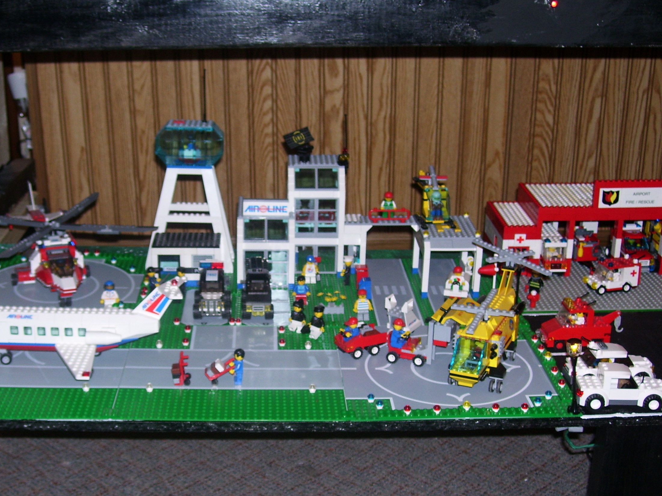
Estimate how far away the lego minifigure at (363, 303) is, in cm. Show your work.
Edges: (366, 291), (357, 320)
True size: about 4.0 cm
Apparent size = sqrt((366 - 357)^2 + (320 - 291)^2) = 30 px
Focal length: about 1020 px
Depth = focal length * true size / apparent size = 1020 * 4.0 / 30 = 136.0 cm
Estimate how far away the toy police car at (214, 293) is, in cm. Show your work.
Edges: (211, 268), (211, 316)
True size: about 6.4 cm
Apparent size = 316 - 268 = 48 px
Depth = focal length * true size / apparent size = 1020 * 6.4 / 48 = 136.0 cm
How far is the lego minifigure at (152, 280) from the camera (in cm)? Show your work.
Edges: (154, 267), (144, 294)
True size: about 4.0 cm
Apparent size = sqrt((154 - 144)^2 + (294 - 267)^2) = 29 px
Depth = focal length * true size / apparent size = 1020 * 4.0 / 29 = 140.7 cm
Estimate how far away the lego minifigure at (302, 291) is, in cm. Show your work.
Edges: (300, 275), (304, 305)
True size: about 4.1 cm
Apparent size = sqrt((304 - 300)^2 + (305 - 275)^2) = 30 px
Depth = focal length * true size / apparent size = 1020 * 4.1 / 30 = 139.4 cm
